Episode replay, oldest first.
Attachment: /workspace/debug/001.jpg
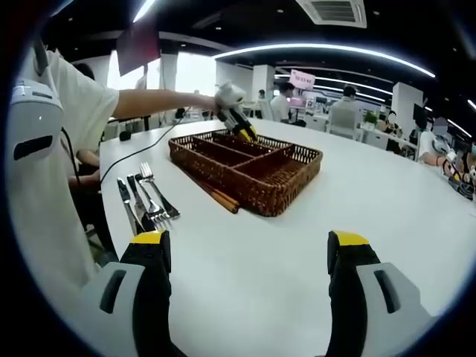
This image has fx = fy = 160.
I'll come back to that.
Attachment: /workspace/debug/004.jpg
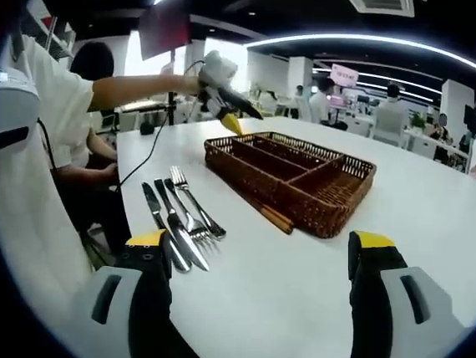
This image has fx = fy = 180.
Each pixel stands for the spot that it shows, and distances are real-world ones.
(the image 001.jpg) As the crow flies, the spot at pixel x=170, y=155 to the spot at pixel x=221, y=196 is 236 millimeters.
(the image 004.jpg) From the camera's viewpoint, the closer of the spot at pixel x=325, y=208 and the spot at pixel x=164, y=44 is the spot at pixel x=325, y=208.
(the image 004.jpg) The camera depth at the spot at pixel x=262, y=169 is 393 millimeters.
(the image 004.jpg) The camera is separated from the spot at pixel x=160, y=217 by 241 millimeters.
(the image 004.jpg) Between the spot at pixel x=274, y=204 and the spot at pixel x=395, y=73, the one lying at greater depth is the spot at pixel x=395, y=73.
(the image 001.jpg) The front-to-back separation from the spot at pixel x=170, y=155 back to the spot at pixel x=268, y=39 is 2650 millimeters.
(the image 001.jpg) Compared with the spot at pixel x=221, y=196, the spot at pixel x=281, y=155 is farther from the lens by 129 millimeters.
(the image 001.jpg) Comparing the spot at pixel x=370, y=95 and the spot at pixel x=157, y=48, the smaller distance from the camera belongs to the spot at pixel x=157, y=48.
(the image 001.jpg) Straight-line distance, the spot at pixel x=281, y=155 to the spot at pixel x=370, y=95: 5382 millimeters.
